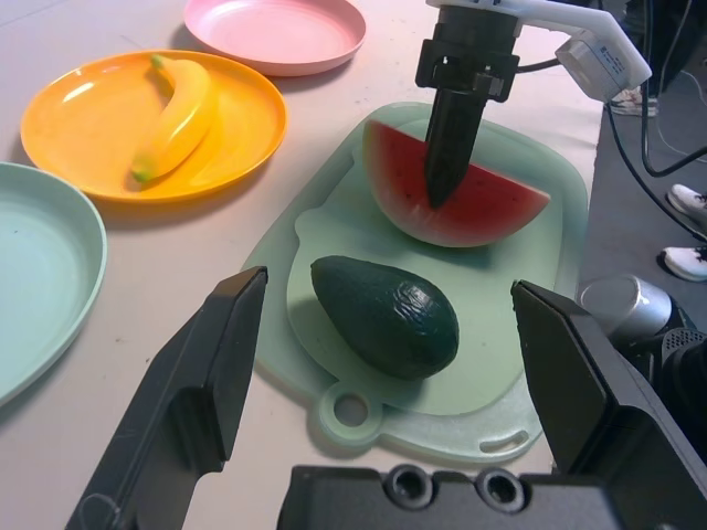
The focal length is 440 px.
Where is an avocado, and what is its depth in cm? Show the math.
Location: (389, 314)
Endpoints: (319, 299), (457, 341)
Size in pixels = sqrt((457 - 319)**2 + (341 - 299)**2) = 144 px
Real size ~ 7.9 cm
Depth = focal length * real size / size in pixels = 440 * 7.9 / 144 = 24.1 cm
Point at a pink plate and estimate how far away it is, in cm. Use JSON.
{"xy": [281, 38], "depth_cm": 48.1}
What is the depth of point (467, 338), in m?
0.277
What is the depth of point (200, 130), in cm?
36.1
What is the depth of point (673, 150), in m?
1.834
